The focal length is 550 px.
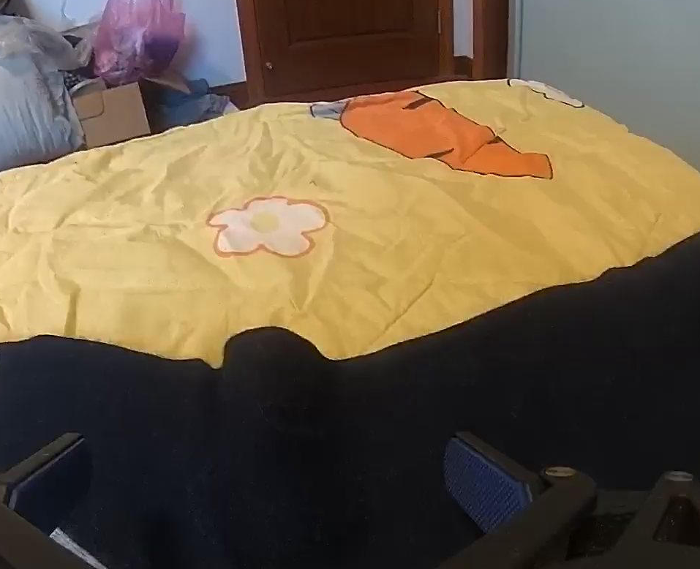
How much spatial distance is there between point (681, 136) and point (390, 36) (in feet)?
5.40

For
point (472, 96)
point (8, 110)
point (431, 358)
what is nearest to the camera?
point (431, 358)

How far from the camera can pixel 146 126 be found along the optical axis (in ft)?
5.28

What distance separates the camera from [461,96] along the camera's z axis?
1.319 ft

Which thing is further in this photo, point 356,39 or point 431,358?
point 356,39

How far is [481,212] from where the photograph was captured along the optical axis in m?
0.27

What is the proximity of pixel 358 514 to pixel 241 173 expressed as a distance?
22.1 centimetres

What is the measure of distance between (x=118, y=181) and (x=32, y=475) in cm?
25.9

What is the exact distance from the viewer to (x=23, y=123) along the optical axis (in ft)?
4.28

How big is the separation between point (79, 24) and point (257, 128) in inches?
71.05

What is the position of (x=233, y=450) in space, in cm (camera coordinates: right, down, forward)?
(-3.6, 5.3, 16.5)

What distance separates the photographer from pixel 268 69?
6.721 ft

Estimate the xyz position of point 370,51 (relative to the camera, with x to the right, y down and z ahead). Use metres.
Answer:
(0.109, -0.978, 2.166)

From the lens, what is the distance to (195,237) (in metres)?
0.26

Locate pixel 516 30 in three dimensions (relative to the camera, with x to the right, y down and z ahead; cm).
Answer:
(37.4, -54.5, 106.0)

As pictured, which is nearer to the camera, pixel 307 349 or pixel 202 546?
pixel 202 546

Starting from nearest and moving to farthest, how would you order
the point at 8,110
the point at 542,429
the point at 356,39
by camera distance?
the point at 542,429
the point at 8,110
the point at 356,39

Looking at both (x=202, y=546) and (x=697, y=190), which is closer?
(x=202, y=546)

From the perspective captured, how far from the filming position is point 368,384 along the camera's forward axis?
7.41 inches

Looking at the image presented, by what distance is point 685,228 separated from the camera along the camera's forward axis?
0.26m

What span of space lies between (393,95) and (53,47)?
4.821 ft

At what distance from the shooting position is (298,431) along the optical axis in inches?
6.73

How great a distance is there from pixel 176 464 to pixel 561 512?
0.12 metres
